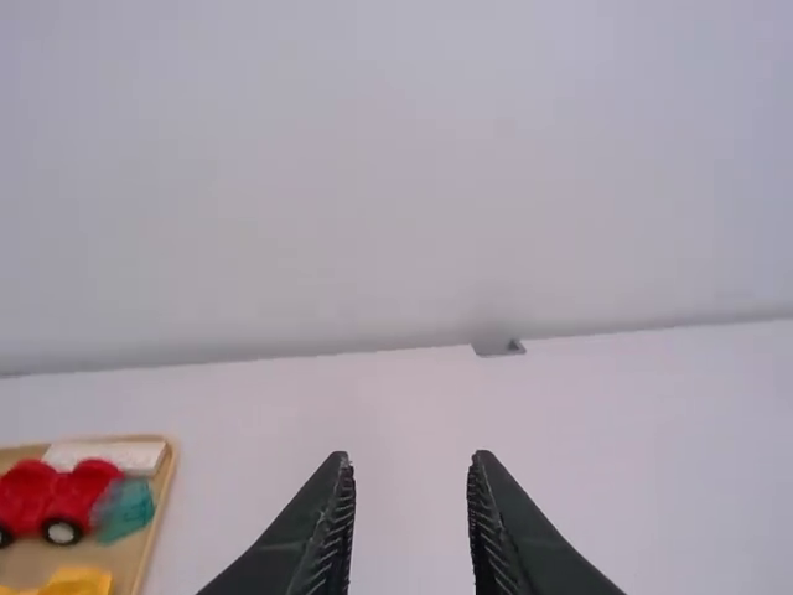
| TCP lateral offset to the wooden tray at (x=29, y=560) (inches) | left by 10.7 |
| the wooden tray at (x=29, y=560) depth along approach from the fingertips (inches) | 6.2 |
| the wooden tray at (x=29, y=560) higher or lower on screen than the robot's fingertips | lower |
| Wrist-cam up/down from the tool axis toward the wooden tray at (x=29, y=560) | down |
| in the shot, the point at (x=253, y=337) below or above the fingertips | above |
